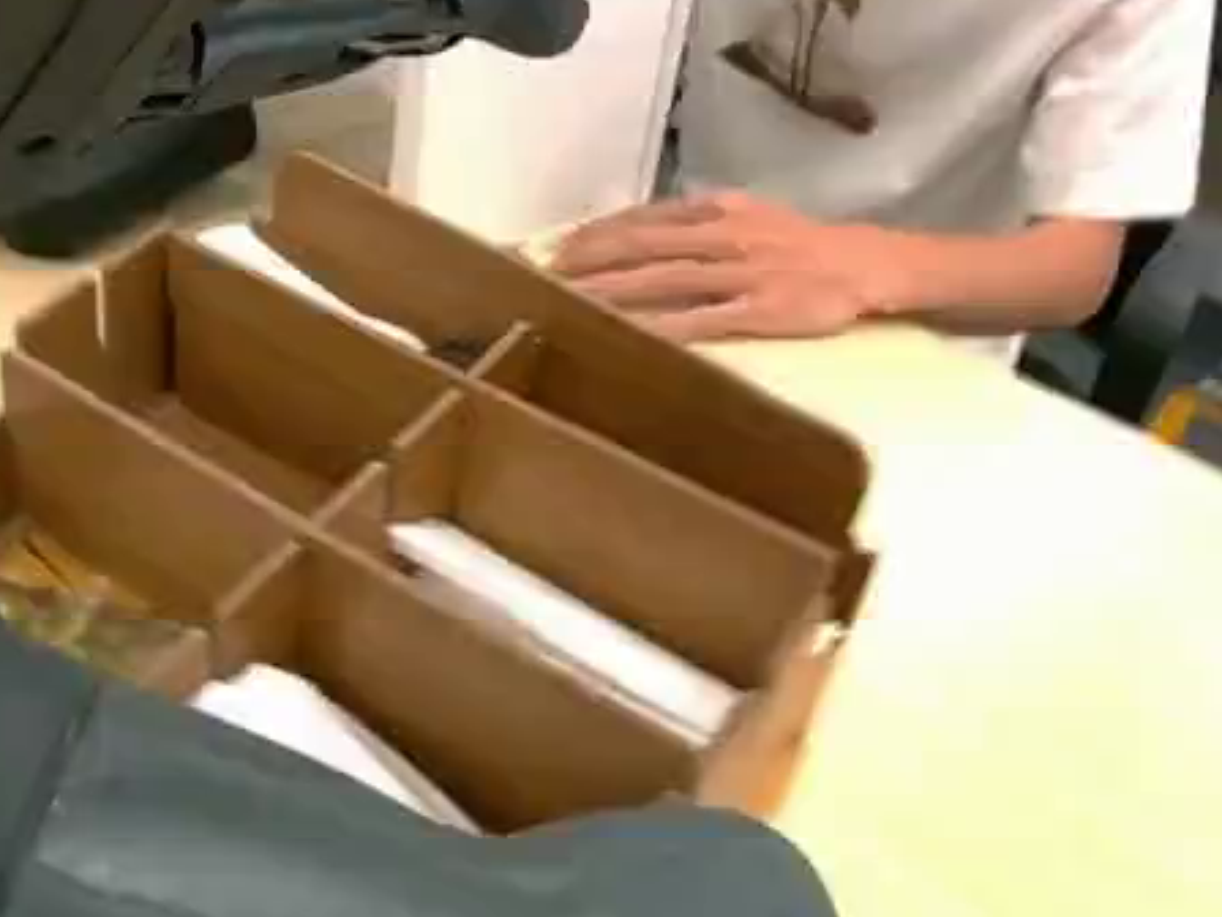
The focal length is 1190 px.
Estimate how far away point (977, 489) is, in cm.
54.4
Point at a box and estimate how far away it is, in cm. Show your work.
Pixel: (230, 427)
Edges: (323, 688), (531, 265)
Apparent size = sqrt((531 - 323)**2 + (688 - 265)**2) = 471 px
Physical size ~ 11.6 cm
Depth = focal length * physical size / apparent size = 1190 * 11.6 / 471 = 29.3 cm
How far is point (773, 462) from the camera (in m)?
0.299
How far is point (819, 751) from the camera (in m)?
0.374
